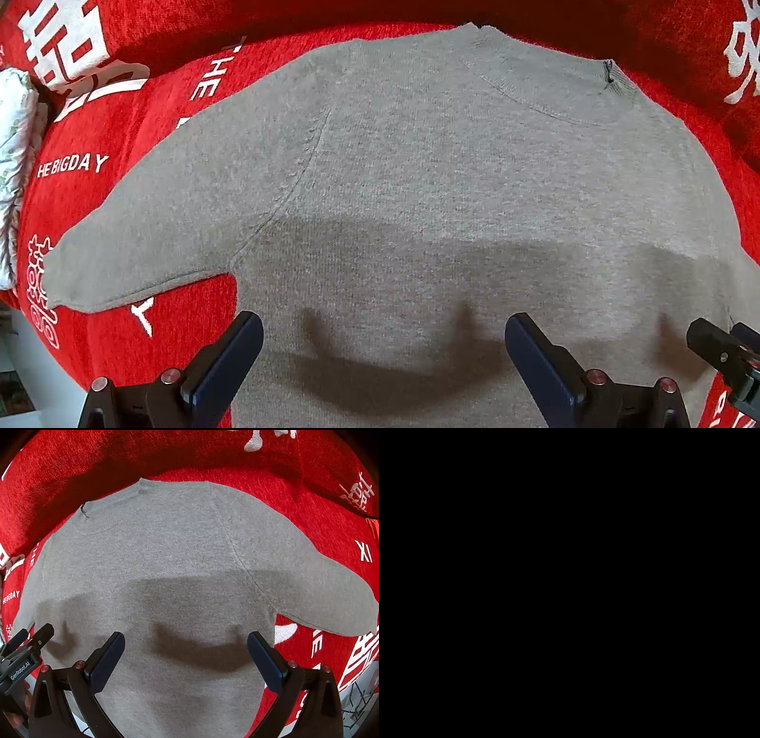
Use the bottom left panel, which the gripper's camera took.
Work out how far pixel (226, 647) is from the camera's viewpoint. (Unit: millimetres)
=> 145
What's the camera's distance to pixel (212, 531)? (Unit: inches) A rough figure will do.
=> 6
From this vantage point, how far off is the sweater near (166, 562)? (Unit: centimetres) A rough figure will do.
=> 16
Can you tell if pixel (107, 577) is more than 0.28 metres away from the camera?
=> Nope
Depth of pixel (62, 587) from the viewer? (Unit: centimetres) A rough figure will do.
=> 18
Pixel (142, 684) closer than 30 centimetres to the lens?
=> Yep
